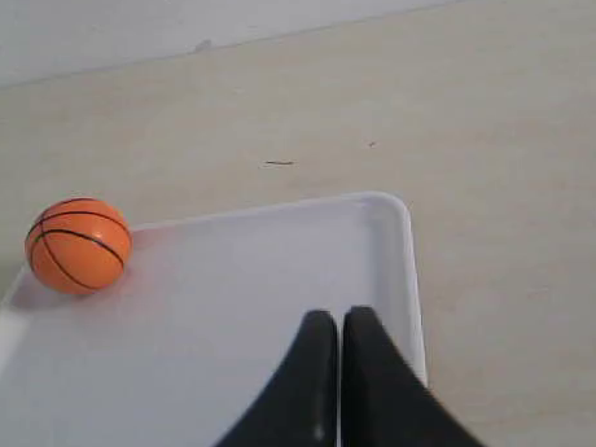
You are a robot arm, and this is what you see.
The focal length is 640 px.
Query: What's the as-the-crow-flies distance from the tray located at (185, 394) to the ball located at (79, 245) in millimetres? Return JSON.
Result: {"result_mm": 110}
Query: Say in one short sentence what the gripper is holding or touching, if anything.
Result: The gripper isn't holding anything.
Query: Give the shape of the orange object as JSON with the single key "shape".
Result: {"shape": "sphere"}
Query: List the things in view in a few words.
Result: Toy basketball, white tray, wooden surface, dark gripper fingers
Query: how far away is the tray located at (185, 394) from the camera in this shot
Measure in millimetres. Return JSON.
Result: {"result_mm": 343}
